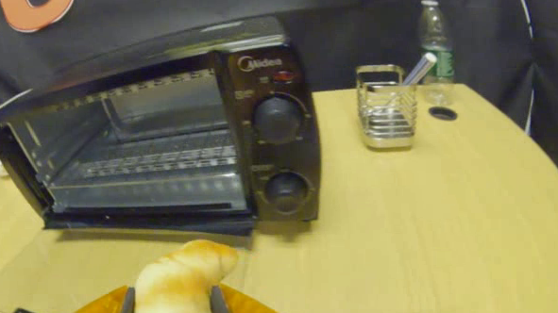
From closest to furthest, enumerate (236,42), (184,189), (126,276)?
(236,42), (126,276), (184,189)

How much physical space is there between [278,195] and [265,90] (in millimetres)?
102

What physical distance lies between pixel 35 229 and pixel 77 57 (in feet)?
1.84

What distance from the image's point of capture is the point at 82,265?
27.1cm

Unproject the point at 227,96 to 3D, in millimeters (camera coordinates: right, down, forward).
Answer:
(-37, -51, 223)

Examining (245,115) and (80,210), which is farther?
(80,210)

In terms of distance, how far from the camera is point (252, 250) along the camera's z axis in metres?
0.29

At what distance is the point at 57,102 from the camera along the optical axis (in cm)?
21.5

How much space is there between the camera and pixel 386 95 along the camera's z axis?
409 millimetres

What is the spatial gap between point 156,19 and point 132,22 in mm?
62

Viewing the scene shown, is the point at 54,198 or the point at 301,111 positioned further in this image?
the point at 54,198

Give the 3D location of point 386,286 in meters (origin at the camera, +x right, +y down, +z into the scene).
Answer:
(0.107, 0.124, 0.240)

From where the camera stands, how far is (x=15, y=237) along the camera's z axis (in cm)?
31.4

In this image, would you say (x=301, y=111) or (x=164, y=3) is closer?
(x=301, y=111)

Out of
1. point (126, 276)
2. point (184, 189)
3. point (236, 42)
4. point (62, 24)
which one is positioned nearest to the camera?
point (236, 42)

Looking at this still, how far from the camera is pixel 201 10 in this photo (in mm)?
623

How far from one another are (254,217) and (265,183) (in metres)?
0.05

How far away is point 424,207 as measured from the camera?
0.32 meters

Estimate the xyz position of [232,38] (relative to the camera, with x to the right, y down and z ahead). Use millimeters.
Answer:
(-31, -110, 232)

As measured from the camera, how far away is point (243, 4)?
62.3 cm

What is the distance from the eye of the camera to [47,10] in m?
0.55

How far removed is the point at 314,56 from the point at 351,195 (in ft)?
1.55

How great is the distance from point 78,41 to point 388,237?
0.82 metres
